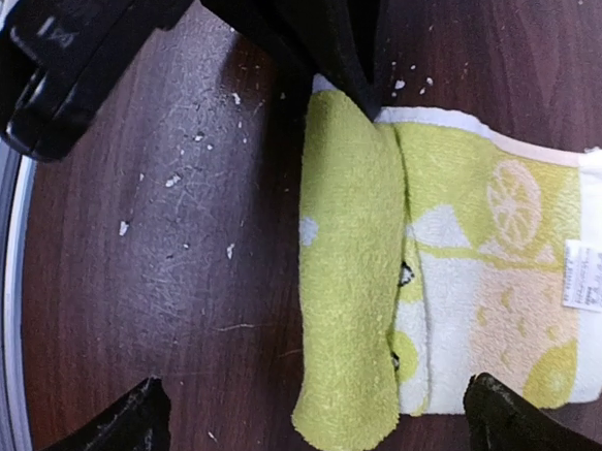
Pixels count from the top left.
How far would I have to move to get from point 94,325 to point 524,33 in a straight line, in millimeters? Answer: Approximately 276 millimetres
Checking: how far is point 167,309 from my camera right now, in millimeters? Answer: Approximately 147 millimetres
At what distance from the camera does point 198,142 appear, in millimeters? Answer: Approximately 151 millimetres
Which one is closer to the lens, point 373,196 or point 524,33, in this image? Answer: Point 373,196
So how far away from us is point 94,325 in this picture, in millimeters? Answer: Approximately 147 millimetres
Distance of point 373,196 relative to point 198,142, in millimeters? Answer: Approximately 84 millimetres
